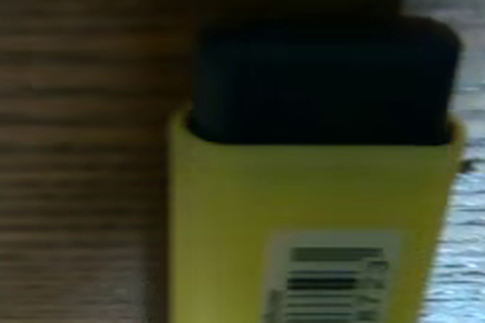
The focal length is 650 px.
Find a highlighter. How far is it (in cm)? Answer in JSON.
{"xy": [316, 136], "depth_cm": 5.9}
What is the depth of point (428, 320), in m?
0.084
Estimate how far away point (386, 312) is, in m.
0.068
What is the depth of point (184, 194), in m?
0.064
